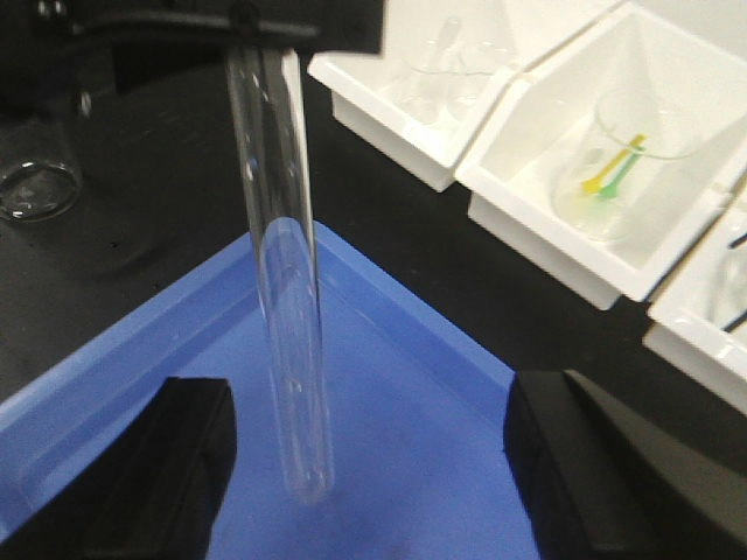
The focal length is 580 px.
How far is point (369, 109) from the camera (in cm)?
46.6
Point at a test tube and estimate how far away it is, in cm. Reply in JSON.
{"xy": [273, 169], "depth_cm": 16.4}
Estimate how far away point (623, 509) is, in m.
0.078
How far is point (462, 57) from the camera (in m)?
0.589
